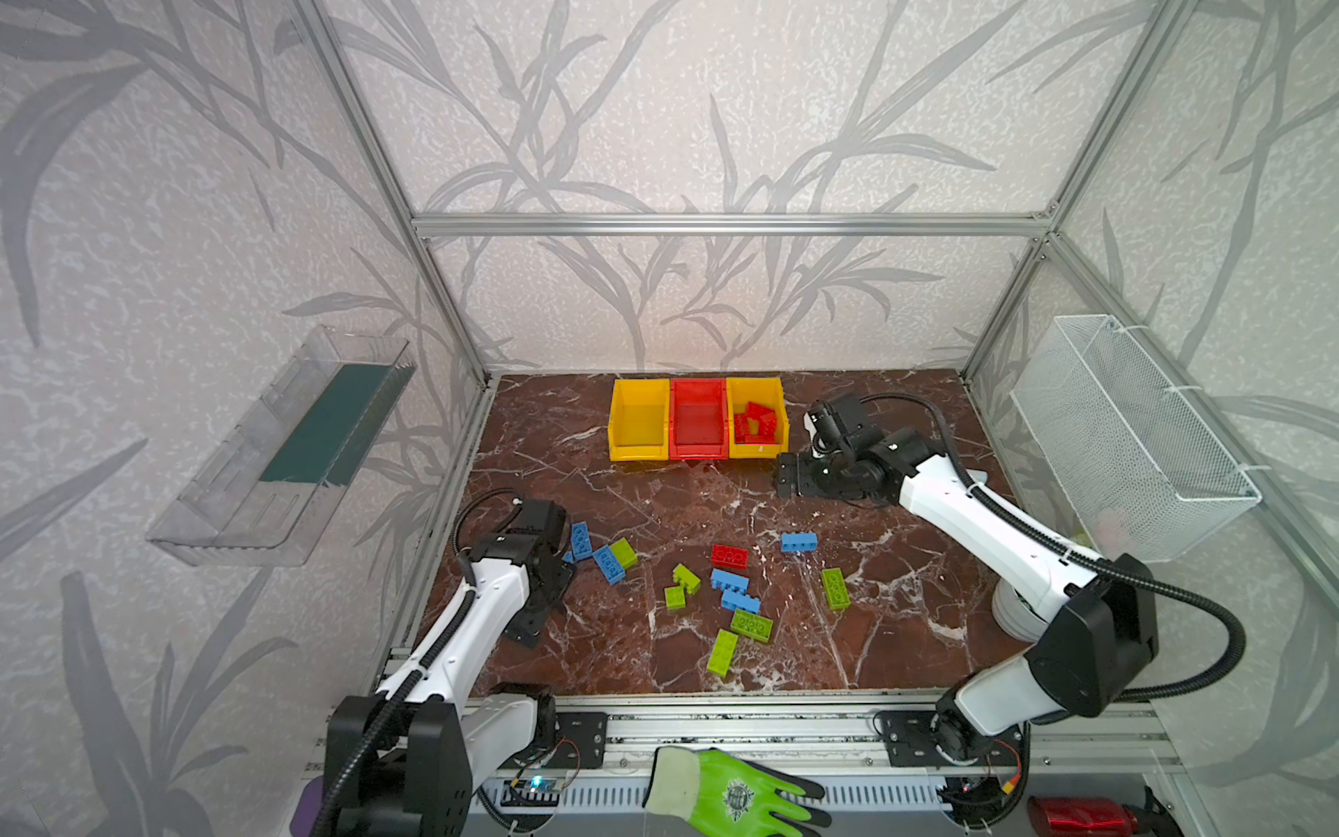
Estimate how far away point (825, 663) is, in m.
0.824
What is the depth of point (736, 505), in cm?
100.8
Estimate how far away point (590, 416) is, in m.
1.152
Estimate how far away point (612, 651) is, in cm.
83.3
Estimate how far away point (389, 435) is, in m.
0.930
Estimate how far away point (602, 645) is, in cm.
84.1
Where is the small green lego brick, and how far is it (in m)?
(674, 598), 0.874 m
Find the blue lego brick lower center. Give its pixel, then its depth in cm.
(731, 599), 85.7 cm
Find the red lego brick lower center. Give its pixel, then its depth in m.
(736, 559), 0.922 m
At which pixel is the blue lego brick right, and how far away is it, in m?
(792, 542), 0.932 m
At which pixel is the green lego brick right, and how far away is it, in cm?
(838, 595), 87.3 cm
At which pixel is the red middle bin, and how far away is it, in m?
(699, 407), 1.176 m
